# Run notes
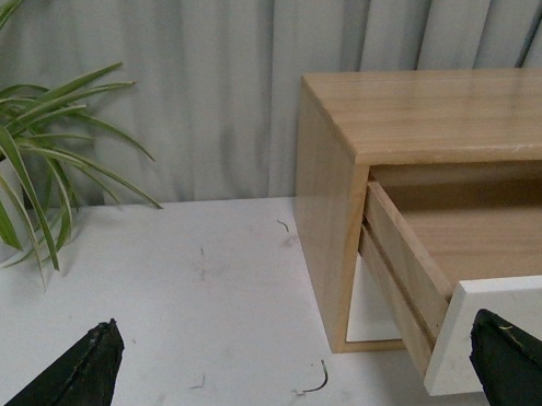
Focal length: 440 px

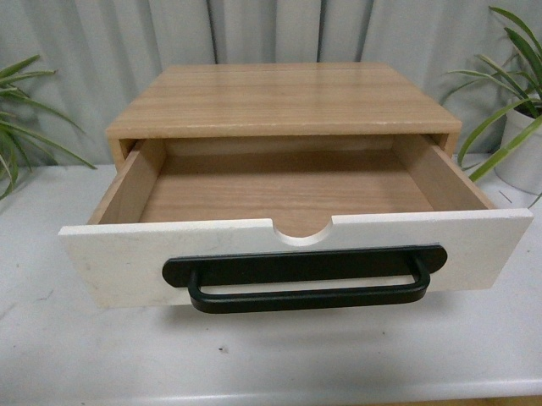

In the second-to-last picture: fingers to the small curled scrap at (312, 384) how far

approx. 320 millimetres

